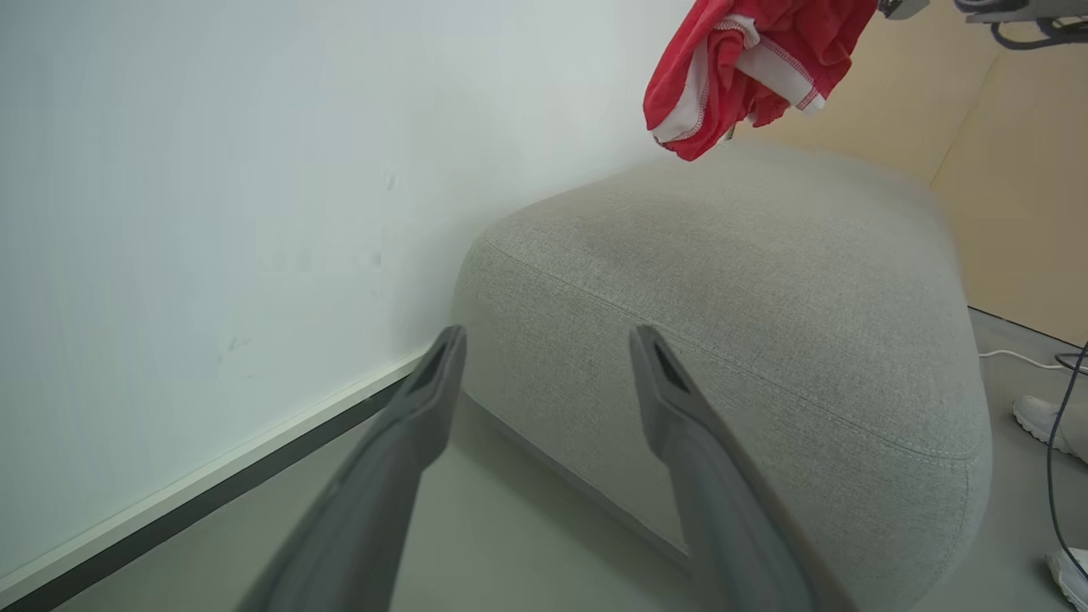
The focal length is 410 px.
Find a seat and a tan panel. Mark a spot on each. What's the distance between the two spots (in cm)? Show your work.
Seat: at (765, 298), depth ≈ 38.0 cm
Tan panel: at (977, 171), depth ≈ 108.6 cm
Gap across the image ≈ 109.5 cm
Depth gap = 108.6 − 38.0 = 70.6 cm
Straight-line distance = √(gap across the image² + depth gap²) = √(109.5² + 70.6²) = 130.3 cm
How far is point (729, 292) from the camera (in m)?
0.39
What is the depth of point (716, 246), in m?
0.44
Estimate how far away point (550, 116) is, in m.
0.67
